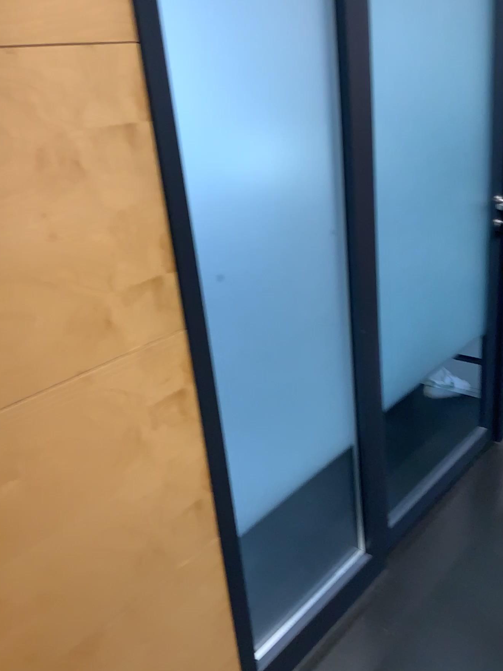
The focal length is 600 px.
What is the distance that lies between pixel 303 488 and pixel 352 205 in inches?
45.2

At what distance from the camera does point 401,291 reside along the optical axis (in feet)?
5.92

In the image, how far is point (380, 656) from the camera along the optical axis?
5.55 feet

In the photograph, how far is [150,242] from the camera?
1.07 metres

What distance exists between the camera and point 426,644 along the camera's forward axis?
1.71m

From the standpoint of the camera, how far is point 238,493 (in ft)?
4.60

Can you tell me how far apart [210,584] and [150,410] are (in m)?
0.48

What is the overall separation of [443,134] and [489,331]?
2.69ft

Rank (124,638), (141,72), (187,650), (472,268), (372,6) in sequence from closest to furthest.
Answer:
(141,72), (124,638), (187,650), (372,6), (472,268)

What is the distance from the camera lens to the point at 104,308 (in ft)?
3.35

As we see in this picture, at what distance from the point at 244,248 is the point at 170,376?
319 millimetres

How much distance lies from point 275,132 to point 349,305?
0.51 metres

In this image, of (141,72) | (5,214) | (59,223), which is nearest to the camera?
(5,214)

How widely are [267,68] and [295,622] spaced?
1435 mm

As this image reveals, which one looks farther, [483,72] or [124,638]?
[483,72]

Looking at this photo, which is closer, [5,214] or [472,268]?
[5,214]

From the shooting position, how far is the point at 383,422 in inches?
73.6

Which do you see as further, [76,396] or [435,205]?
[435,205]

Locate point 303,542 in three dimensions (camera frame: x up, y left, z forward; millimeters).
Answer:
(-725, -184, 2135)

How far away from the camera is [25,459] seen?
37.9 inches

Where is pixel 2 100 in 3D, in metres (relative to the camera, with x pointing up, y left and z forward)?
(0.33, 0.35, 0.83)

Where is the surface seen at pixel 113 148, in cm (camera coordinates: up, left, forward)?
(30, 22, 98)

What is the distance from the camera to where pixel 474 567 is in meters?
1.95
